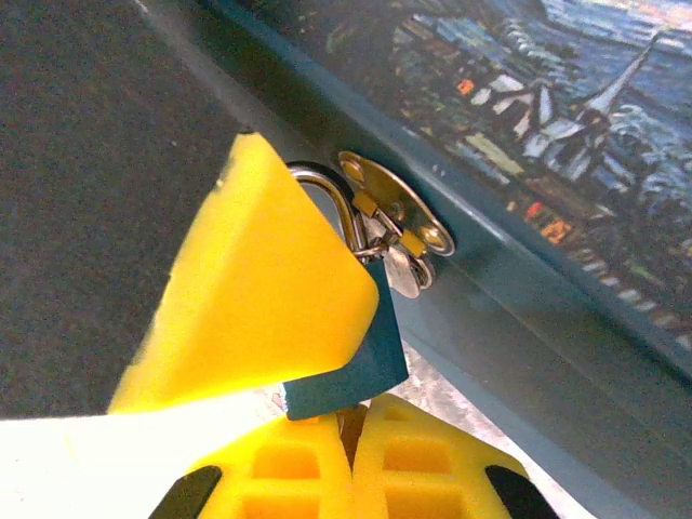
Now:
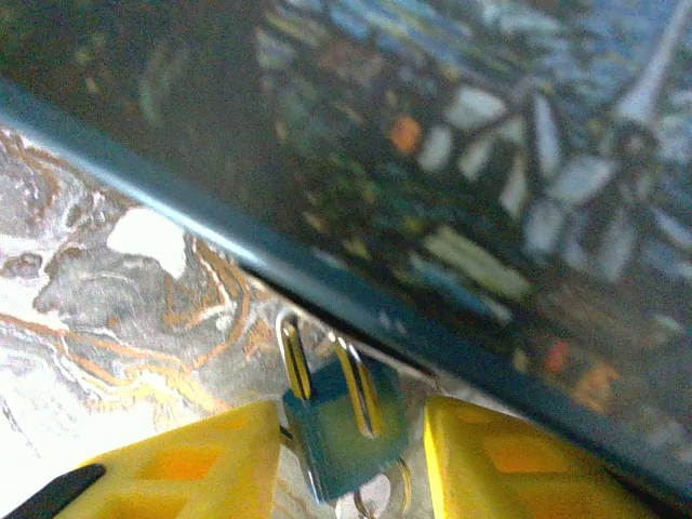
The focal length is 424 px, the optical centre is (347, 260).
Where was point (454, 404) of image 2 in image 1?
on the gripper
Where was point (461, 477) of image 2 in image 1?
on the gripper
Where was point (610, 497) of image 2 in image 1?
on the gripper
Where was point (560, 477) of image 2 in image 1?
on the gripper
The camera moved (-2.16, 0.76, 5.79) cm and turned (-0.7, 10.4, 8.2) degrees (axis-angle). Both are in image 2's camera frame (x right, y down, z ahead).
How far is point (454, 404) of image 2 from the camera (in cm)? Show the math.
Match in image 1: it moves with the camera, so can't triangulate
Depth ≈ 8.4 cm
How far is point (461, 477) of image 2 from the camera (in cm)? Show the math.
Match in image 1: it moves with the camera, so can't triangulate
Depth ≈ 6.5 cm
